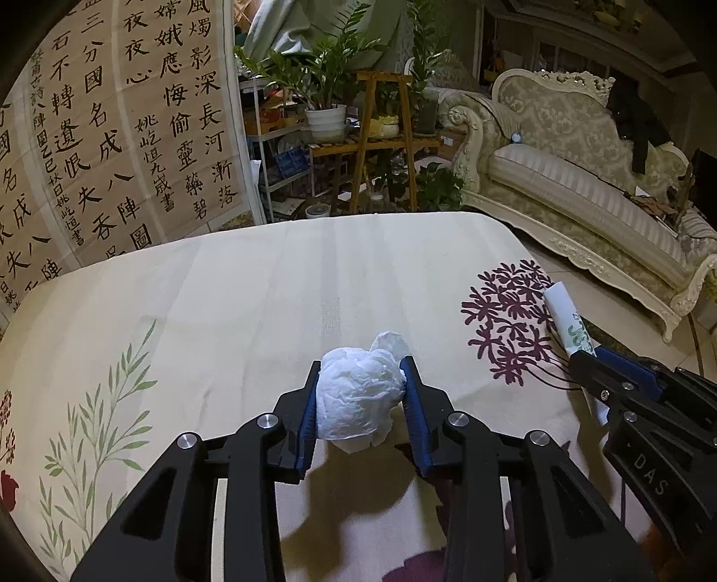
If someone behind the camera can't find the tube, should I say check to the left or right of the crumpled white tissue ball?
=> right
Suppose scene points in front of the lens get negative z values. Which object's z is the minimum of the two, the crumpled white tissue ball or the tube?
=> the tube
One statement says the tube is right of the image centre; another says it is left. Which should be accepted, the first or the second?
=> the first
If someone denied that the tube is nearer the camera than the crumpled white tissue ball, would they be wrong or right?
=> right
